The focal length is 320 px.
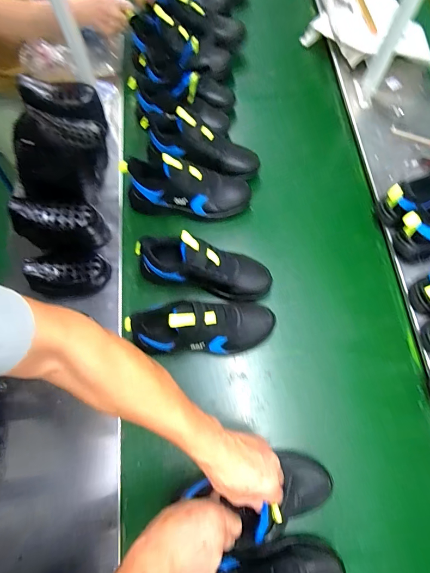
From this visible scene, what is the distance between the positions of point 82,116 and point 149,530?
748mm

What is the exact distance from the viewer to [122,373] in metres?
0.330

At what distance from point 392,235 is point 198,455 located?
0.593 m

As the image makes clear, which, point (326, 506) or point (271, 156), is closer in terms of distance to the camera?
point (326, 506)

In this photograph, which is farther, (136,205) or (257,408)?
(136,205)

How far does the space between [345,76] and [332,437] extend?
2.834ft

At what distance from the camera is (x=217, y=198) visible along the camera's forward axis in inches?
27.38

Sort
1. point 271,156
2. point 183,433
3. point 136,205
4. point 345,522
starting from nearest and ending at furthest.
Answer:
point 183,433 < point 345,522 < point 136,205 < point 271,156

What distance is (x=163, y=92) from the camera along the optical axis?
744 mm

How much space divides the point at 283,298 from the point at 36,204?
49.2 centimetres

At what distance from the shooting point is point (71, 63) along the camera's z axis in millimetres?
892

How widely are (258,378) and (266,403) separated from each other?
0.048 meters

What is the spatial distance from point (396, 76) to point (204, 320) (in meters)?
0.801

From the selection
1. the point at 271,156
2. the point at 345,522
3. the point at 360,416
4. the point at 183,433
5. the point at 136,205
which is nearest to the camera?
the point at 183,433

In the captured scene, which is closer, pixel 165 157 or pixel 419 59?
pixel 165 157

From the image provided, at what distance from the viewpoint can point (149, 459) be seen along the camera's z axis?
22.93 inches

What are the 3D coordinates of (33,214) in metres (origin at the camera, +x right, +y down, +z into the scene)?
(-0.314, -0.125, 0.556)

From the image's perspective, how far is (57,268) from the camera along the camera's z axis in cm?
59.6

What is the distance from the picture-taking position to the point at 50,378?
1.068 feet

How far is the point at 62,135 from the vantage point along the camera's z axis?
21.50 inches

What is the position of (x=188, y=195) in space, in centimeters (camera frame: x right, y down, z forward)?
(-5.6, -19.4, 68.3)

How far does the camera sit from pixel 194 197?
2.253ft

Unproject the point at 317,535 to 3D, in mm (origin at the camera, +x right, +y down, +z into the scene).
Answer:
(166, 405, 521)
